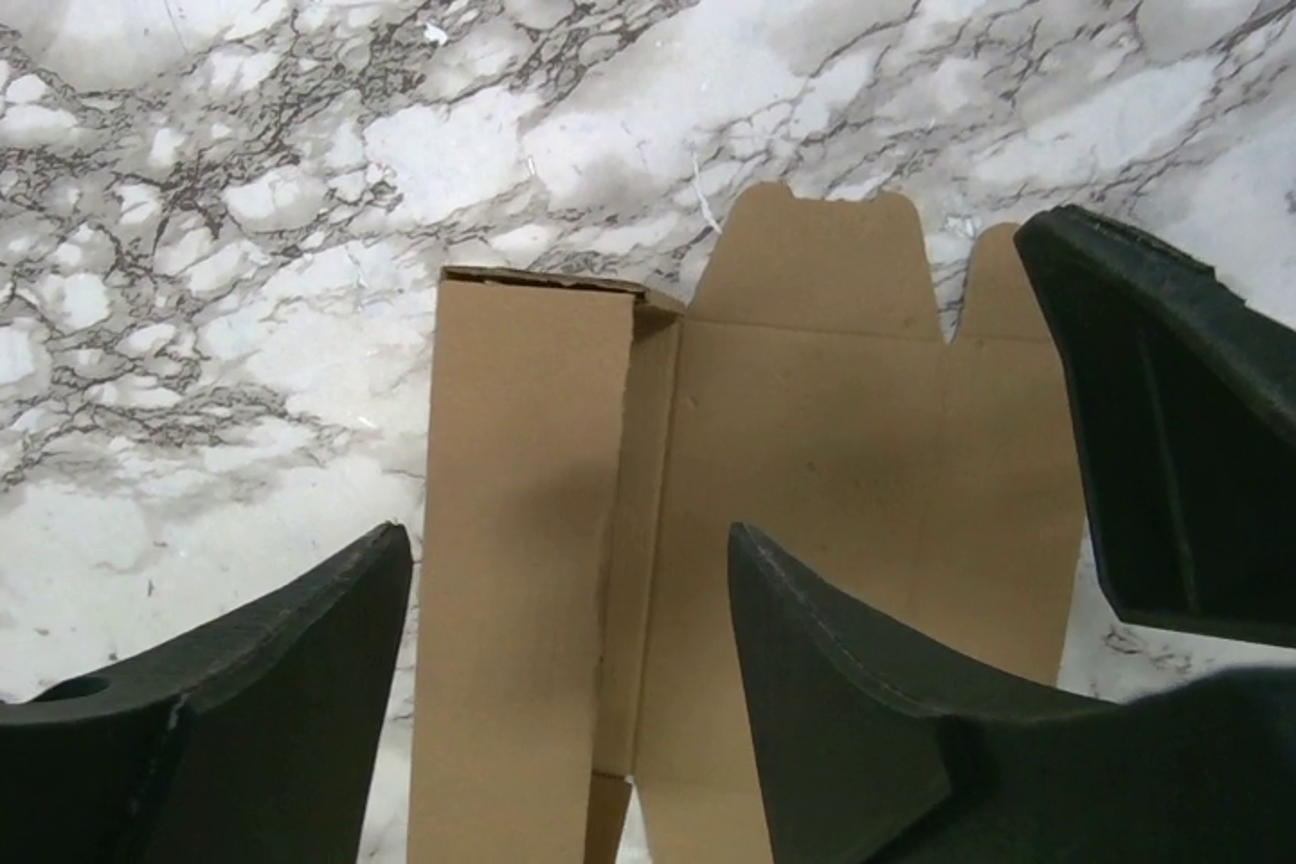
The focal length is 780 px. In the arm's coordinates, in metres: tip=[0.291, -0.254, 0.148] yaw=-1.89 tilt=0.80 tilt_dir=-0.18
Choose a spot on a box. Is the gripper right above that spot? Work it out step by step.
Box: pixel (785, 413)
Where the gripper would land: (594, 508)
Gap right in the image ~ 0.053 m
Gap up in the image ~ 0.018 m
Image right, in the arm's axes = (cos(yaw), sin(yaw)) = (cos(-1.89), sin(-1.89)) = (-0.314, -0.949)
Image up, in the arm's axes = (-sin(yaw), cos(yaw)) = (0.949, -0.314)
Move = gap right * image right + gap up * image up = 0.053 * (-0.314, -0.949) + 0.018 * (0.949, -0.314) = (0.000, -0.056) m
New position = tip + move = (0.291, -0.254) + (0.000, -0.056) = (0.291, -0.310) m
Length of the move = sqrt(0.000**2 + (-0.056)**2) = 0.056 m
Lined up (within 0.02 m)? 0.056 >= 0.02, so no
